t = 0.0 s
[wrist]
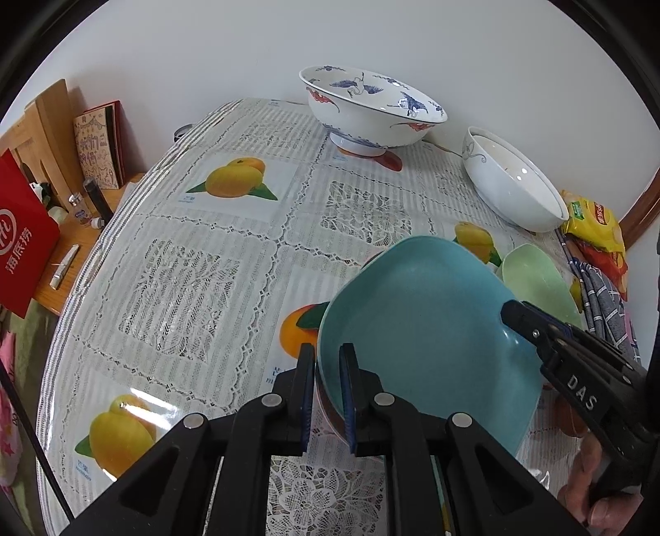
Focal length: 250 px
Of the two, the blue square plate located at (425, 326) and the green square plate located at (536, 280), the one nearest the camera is the blue square plate.
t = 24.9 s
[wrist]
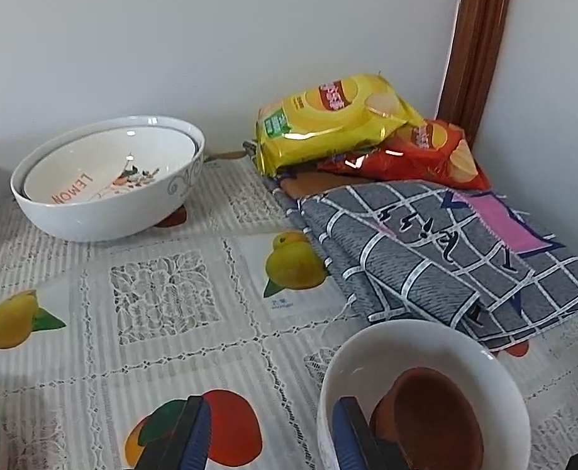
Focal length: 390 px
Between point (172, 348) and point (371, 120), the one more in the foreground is point (172, 348).
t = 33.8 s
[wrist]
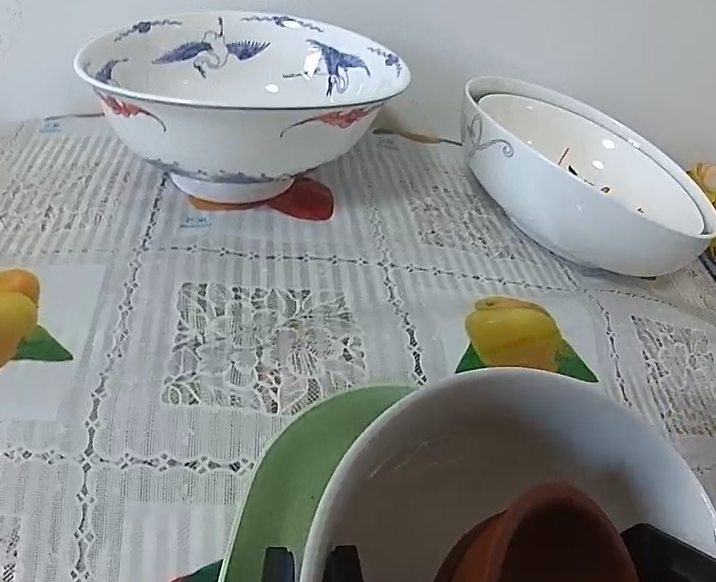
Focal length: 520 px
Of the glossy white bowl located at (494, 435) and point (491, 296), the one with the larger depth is point (491, 296).
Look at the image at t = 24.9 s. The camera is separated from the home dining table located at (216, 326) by 27 cm.
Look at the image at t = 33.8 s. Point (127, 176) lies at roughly 29 cm from the camera.
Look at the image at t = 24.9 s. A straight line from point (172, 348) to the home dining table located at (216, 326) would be 4 cm long.
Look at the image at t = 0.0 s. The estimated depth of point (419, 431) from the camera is 6 cm.
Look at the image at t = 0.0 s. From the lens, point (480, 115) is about 29 cm away.
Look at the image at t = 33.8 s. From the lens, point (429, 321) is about 24 cm away.
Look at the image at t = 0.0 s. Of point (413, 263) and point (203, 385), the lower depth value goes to point (203, 385).
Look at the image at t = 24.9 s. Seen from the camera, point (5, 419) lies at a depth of 18 cm.
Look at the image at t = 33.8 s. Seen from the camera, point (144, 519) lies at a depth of 15 cm.
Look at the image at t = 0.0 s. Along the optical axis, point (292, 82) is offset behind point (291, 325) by 14 cm.
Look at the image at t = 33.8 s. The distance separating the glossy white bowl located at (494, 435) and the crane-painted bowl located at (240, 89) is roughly 30 cm.
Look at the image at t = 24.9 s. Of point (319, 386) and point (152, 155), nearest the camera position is point (319, 386).
